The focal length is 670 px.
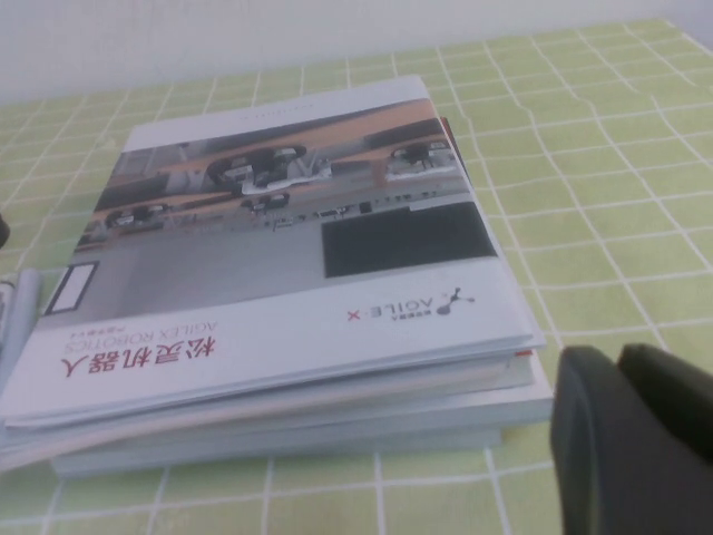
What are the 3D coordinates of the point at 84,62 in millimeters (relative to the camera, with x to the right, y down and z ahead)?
(-280, -225, 721)

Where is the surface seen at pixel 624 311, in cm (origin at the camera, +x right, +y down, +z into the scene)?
(14.3, 1.9, 35.1)

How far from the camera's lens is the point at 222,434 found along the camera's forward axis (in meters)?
0.28

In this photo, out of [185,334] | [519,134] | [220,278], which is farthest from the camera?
[519,134]

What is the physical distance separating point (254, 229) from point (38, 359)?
11.9 centimetres

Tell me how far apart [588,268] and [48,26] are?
60.0 centimetres

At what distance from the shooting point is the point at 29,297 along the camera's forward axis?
0.41 metres

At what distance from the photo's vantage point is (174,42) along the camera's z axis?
2.332ft

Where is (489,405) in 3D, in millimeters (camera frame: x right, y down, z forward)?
(58, 53, 275)

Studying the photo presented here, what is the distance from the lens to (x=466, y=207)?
33.2 centimetres

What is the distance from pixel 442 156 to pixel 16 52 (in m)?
0.55

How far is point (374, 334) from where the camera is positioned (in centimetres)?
27.0

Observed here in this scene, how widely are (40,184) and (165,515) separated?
386mm

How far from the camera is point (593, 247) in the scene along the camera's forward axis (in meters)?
0.40

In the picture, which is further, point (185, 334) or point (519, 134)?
point (519, 134)

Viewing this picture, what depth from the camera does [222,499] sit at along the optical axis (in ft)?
0.95

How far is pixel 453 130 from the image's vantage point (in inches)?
21.79

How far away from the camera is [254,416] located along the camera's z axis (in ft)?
0.88

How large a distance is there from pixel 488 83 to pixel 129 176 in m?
0.35

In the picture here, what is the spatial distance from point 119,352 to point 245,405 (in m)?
0.06

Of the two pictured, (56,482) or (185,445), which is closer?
(185,445)

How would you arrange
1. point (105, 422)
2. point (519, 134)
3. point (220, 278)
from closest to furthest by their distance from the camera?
point (105, 422) < point (220, 278) < point (519, 134)

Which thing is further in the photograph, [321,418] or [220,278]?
[220,278]
